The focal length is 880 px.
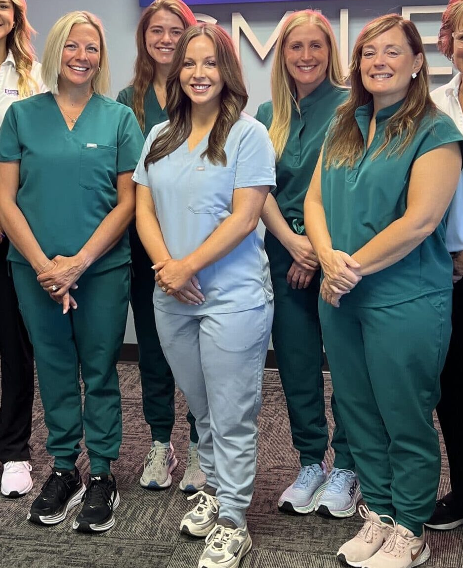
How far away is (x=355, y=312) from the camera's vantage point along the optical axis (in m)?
2.27

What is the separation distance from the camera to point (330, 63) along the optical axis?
2552mm

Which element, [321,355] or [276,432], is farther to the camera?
[276,432]

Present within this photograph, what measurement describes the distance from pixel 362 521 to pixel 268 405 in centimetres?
113

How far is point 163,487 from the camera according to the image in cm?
290

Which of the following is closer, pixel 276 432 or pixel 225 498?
pixel 225 498

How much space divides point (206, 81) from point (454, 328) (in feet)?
3.11

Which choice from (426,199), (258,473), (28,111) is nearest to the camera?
(426,199)

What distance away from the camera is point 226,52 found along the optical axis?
2.27 metres

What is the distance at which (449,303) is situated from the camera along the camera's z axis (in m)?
2.22

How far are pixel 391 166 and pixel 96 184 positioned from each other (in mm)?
856

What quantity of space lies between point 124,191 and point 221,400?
0.67 m

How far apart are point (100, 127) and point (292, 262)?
680 mm

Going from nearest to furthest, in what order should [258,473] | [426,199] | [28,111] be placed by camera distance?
[426,199] → [28,111] → [258,473]

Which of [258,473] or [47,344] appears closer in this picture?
[47,344]

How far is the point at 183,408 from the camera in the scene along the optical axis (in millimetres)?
3655

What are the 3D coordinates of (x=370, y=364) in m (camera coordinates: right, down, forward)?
(0.35, 0.21, 2.25)

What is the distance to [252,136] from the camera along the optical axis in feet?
7.50

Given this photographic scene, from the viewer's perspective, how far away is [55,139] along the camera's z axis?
2.45 m

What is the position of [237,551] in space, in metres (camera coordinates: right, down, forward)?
(0.02, 0.73, 2.41)

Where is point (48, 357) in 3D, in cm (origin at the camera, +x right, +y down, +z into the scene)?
(-54, 22, 260)

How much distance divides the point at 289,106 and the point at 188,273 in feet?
2.08

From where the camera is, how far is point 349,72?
2373 millimetres
